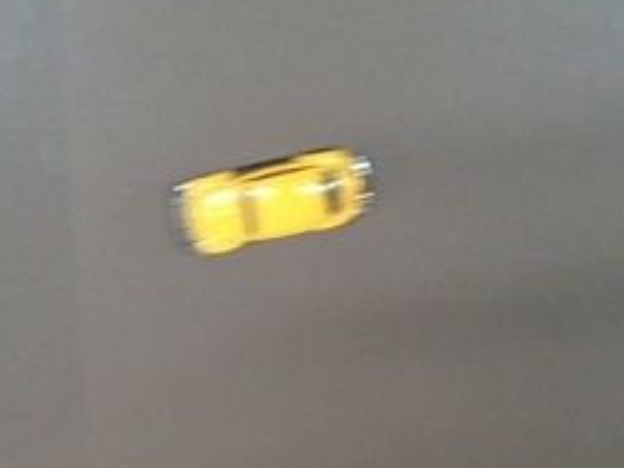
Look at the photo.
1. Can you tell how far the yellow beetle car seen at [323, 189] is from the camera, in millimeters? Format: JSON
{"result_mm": 579}
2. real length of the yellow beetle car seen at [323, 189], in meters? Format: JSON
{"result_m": 0.124}
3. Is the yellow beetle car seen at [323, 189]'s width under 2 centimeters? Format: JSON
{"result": false}
